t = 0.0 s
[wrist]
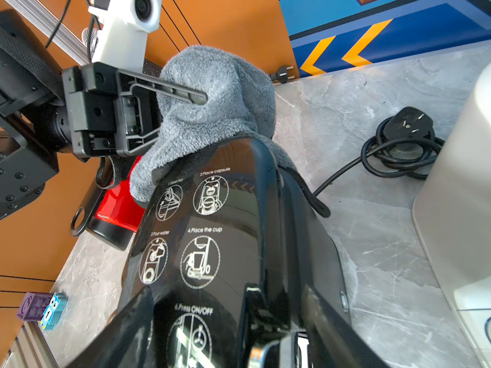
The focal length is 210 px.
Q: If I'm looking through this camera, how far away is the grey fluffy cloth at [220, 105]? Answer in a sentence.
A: The depth is 0.153 metres.
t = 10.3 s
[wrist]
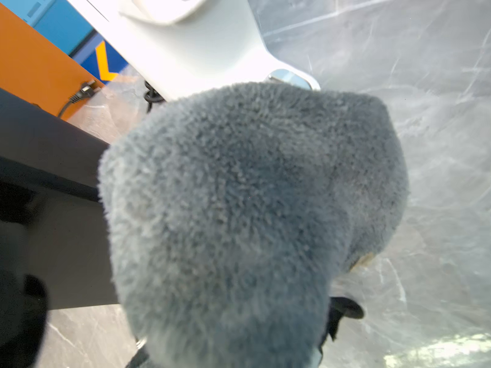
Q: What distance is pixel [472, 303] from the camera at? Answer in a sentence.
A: Pixel [472, 303] sits about 0.145 metres away.
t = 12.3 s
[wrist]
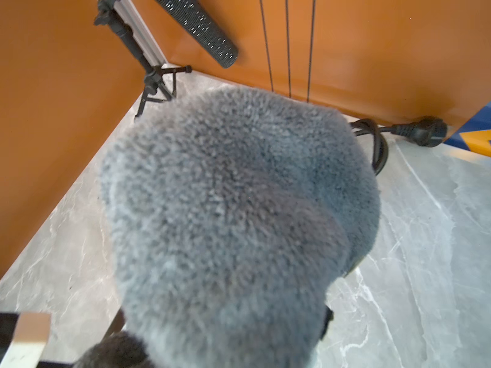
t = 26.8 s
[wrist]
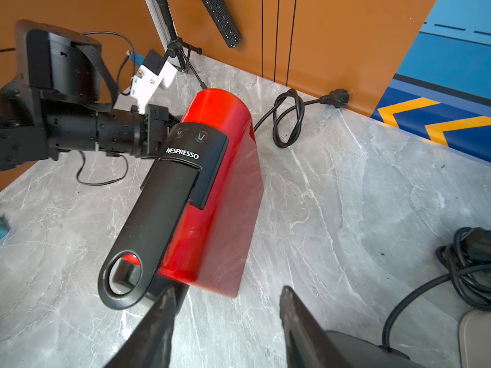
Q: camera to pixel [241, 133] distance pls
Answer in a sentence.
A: The camera is 0.209 metres from pixel [241, 133].
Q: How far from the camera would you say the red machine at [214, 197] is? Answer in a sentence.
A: It's about 0.176 metres away.
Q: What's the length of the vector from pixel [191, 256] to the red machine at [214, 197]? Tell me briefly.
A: Best guess: 0.048 metres.
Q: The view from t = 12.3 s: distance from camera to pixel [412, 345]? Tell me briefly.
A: Depth: 0.240 metres.
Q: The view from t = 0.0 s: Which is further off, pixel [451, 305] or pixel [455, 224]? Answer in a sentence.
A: It's pixel [451, 305].
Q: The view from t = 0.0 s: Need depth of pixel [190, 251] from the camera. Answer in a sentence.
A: Its depth is about 0.113 metres.
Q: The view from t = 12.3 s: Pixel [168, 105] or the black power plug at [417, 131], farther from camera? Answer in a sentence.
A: It would be the black power plug at [417, 131].
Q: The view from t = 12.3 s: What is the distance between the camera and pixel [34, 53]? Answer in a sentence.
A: Pixel [34, 53] sits about 0.342 metres away.
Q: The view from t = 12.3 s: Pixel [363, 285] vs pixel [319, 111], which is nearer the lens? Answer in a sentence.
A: Pixel [319, 111] is in front.
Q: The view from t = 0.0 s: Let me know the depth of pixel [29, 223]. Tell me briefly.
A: 0.539 metres, roughly.
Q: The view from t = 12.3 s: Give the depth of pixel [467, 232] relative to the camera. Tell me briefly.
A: Estimated at 0.265 metres.
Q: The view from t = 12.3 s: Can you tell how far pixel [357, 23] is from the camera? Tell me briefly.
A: Maybe 0.249 metres.
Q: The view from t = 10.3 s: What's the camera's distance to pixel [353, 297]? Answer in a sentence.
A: Its depth is about 0.168 metres.
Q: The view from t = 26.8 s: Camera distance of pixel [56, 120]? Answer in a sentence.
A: I'd estimate 0.218 metres.
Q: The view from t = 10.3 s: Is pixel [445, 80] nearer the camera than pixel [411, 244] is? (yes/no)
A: No
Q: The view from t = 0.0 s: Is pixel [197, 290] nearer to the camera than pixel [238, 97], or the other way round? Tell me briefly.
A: Pixel [197, 290], I think.
